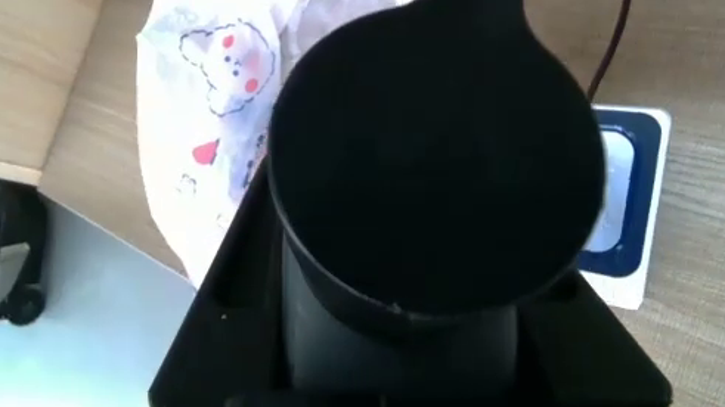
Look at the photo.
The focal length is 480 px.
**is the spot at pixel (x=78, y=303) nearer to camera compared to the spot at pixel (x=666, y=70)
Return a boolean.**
false

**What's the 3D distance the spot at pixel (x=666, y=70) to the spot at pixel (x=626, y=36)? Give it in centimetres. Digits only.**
3.4

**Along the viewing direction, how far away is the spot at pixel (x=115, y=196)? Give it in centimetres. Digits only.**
50.9

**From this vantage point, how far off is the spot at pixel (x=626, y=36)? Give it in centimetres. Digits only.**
32.5

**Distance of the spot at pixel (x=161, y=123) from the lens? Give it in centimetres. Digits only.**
41.1

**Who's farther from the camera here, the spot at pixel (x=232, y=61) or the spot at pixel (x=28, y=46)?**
spot at pixel (x=28, y=46)

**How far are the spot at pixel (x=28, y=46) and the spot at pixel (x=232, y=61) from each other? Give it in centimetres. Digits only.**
32.1

